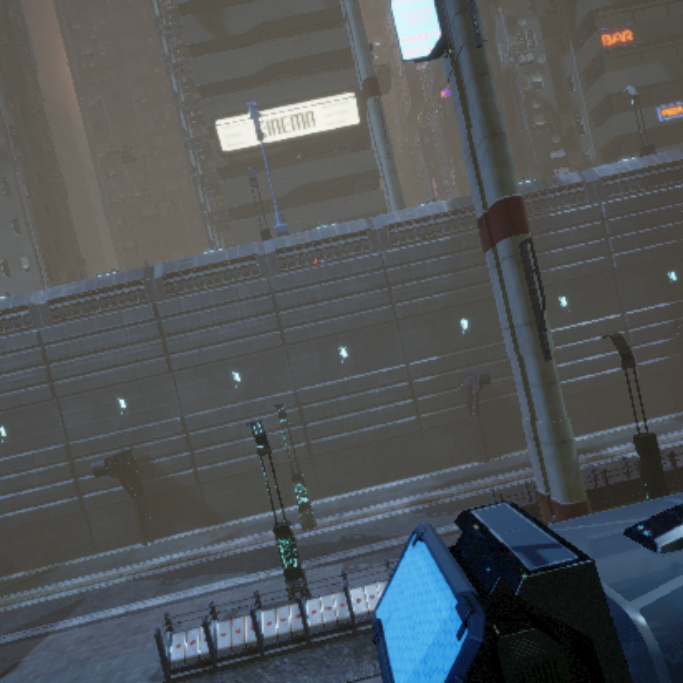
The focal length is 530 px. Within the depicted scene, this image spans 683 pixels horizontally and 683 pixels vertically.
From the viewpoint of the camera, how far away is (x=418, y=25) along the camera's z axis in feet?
53.6

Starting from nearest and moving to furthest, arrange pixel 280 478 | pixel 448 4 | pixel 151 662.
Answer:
pixel 151 662 → pixel 448 4 → pixel 280 478

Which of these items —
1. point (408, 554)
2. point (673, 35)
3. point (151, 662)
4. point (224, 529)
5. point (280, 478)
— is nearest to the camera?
point (408, 554)

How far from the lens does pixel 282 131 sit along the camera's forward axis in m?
39.8

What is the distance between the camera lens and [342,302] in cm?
2793

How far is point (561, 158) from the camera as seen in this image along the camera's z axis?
39871mm

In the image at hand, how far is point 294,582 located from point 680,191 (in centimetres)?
2823

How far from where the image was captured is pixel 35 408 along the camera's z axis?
27418mm

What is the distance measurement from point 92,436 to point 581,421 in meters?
26.0

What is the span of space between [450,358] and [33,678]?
70.6ft

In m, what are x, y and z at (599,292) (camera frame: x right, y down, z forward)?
(13.91, -2.54, 28.56)

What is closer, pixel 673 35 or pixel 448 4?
pixel 448 4

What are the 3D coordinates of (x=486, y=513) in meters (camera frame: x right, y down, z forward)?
(1.58, 1.88, 5.62)

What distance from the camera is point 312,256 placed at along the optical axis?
28.5 metres

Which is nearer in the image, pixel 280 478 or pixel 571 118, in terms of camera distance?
pixel 280 478

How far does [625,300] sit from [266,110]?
27.7 metres

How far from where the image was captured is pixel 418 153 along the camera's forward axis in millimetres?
65439

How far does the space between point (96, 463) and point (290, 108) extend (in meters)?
28.0

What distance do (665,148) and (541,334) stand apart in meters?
32.6

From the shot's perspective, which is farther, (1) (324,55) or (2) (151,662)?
(1) (324,55)

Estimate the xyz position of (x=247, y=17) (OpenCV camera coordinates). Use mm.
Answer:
(-6735, -23271, 40544)

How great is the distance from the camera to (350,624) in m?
13.0

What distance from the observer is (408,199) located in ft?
265
